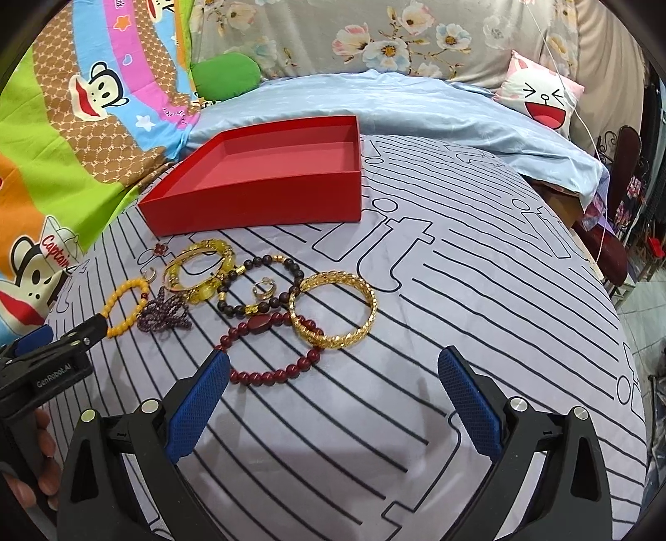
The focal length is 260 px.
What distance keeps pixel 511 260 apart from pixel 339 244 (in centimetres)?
15.3

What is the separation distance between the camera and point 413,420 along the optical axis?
11.9 cm

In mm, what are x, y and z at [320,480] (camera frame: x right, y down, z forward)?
(-7, 101, 101)

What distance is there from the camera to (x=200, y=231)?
0.803 feet

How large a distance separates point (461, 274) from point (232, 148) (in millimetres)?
414

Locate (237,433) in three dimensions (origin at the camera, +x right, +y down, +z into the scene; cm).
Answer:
(-5.4, 8.6, 11.9)

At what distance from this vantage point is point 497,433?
0.185 ft

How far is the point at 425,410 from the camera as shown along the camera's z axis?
0.12m

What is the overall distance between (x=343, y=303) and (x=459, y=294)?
0.08 m

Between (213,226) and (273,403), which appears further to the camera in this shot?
(213,226)

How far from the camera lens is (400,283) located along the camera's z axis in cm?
18.1

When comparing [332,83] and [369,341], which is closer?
[369,341]

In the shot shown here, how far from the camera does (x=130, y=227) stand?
0.28m

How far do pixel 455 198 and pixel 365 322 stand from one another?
185mm

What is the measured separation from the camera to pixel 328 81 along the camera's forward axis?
33.10 inches

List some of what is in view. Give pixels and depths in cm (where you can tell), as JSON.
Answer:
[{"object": "yellow bead bracelet", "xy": [124, 308]}, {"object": "gold bangle", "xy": [333, 312]}, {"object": "dark red bead bracelet", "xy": [266, 354]}, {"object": "face pillow", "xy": [541, 100]}, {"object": "light blue sheet", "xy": [395, 108], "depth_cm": 45.6}, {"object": "empty red box", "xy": [266, 196], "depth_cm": 21.0}]

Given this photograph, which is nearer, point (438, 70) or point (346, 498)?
point (346, 498)

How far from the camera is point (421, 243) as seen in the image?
0.21 m
